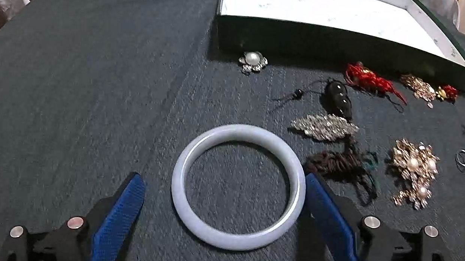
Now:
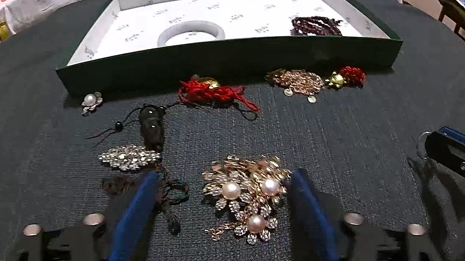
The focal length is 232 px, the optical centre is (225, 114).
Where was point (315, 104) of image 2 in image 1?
[433, 110]
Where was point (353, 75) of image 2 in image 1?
[451, 93]
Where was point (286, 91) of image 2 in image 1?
[415, 94]
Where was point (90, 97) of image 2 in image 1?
[253, 55]
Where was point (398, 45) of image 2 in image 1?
out of view
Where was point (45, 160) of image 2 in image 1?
[200, 118]
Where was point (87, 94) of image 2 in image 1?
[247, 51]
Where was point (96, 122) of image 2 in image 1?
[261, 84]
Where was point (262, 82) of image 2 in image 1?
[398, 82]
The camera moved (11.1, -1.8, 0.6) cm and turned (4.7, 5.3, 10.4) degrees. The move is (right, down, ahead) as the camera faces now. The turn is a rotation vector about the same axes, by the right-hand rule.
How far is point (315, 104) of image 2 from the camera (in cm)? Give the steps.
Same point in image 1: (433, 110)
Lens distortion: too large to triangulate
Depth ≈ 16.8 cm
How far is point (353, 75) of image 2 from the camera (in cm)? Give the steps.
Same point in image 1: (451, 93)
Lens distortion: too large to triangulate
Depth ≈ 17.7 cm
